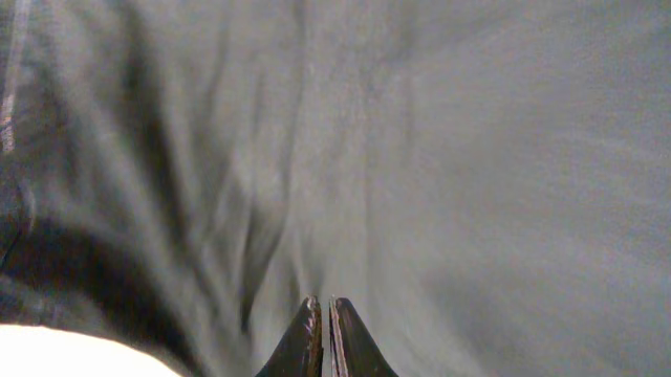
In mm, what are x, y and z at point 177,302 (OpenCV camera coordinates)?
(-92, 69, 202)

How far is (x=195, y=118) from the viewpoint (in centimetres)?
18.2

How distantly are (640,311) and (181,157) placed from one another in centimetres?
21.2

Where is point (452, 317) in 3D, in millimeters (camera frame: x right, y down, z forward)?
(50, 55, 142)

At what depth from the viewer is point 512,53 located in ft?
0.403

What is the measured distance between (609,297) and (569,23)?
9.8 cm

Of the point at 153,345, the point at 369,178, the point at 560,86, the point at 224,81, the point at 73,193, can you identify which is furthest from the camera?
the point at 73,193

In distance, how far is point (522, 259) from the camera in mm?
129

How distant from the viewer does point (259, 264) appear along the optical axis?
0.594 feet

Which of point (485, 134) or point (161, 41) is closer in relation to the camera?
point (485, 134)

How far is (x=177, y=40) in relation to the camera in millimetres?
183

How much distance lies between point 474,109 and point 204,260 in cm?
15.9

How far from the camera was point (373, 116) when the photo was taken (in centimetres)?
14.5

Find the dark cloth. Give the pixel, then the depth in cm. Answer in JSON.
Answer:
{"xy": [472, 157], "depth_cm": 13.2}

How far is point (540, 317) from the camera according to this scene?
13.0cm

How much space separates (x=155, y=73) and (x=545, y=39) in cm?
19.1

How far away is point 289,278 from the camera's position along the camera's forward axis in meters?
0.174

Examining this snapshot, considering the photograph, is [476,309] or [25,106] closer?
[476,309]
